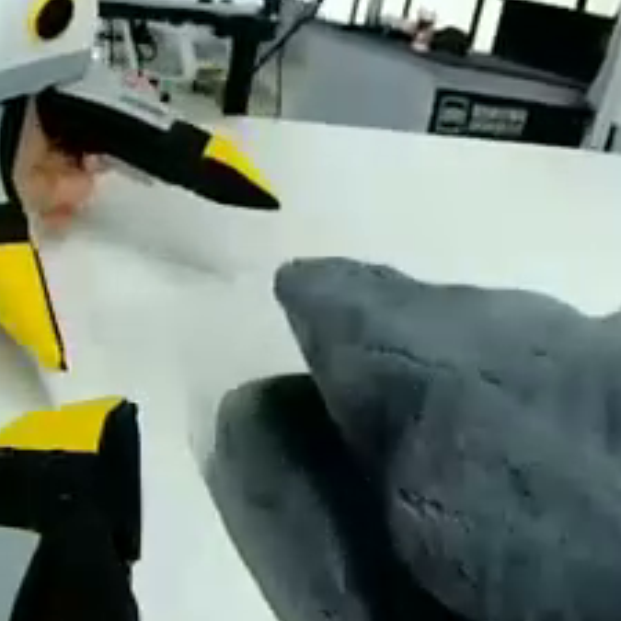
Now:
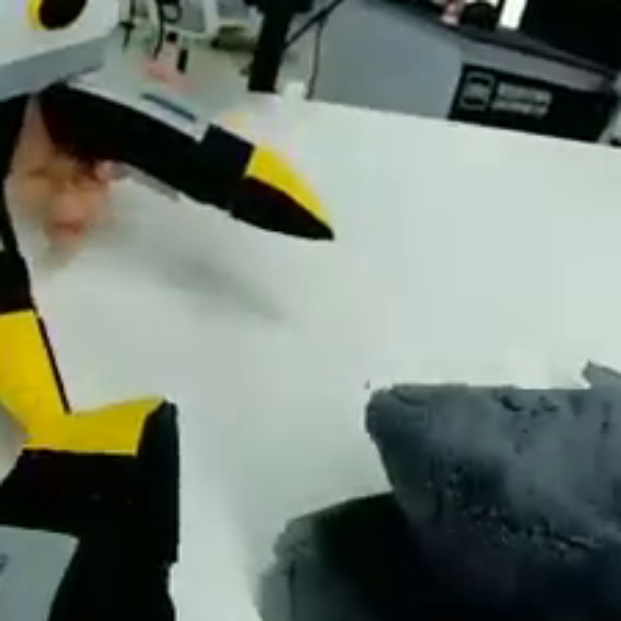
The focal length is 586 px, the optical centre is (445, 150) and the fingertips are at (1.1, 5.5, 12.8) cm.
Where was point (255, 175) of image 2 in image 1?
[212, 156]
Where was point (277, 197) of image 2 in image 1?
[232, 175]
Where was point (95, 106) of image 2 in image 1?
[81, 107]
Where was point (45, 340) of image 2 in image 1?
[43, 283]
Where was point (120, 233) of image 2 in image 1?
[106, 218]
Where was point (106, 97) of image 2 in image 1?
[90, 99]
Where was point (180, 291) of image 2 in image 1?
[158, 261]
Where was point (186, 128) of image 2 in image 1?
[155, 121]
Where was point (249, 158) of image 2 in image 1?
[207, 143]
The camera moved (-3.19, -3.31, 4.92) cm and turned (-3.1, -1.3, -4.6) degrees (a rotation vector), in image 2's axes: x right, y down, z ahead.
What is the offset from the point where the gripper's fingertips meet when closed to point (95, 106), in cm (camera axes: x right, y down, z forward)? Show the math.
Same point in image 1: (81, 107)
Lens distortion: too large to triangulate
Depth ≈ 20.7 cm
Right of the camera ≈ -14.3 cm
Down from the camera ≈ -1.8 cm
From the fingertips = (right, down, depth) − fingertips = (-14.3, -1.8, 20.7) − (1.1, 5.5, 12.8) = (-15.4, -7.3, 7.9) cm
Between the fingers? no
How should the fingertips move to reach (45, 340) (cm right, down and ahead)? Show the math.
Same point in image 1: (43, 283)
Lens distortion: too large to triangulate
Depth ≈ 13.5 cm
Right of the camera ≈ -11.7 cm
Down from the camera ≈ 5.6 cm
From the fingertips = (right, down, depth) − fingertips = (-11.7, 5.6, 13.5) − (1.1, 5.5, 12.8) = (-12.8, 0.1, 0.7) cm
Between the fingers? no
